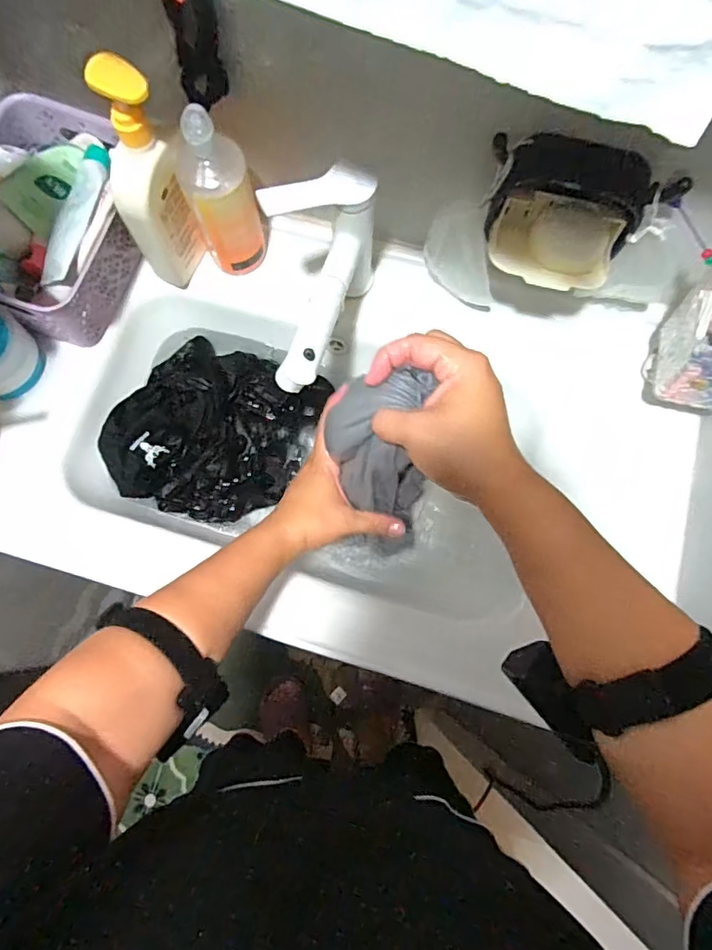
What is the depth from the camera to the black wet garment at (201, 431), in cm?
63.9
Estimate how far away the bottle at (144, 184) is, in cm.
51.7
